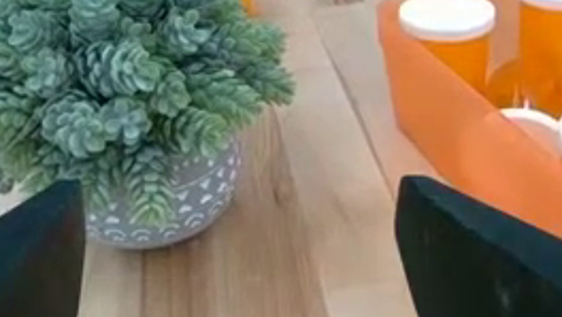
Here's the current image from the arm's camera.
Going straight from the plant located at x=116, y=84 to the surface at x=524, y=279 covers 19.4 centimeters.
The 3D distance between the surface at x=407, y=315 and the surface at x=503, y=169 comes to 7.1 centimeters.
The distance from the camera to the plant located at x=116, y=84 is 24.7 centimeters.
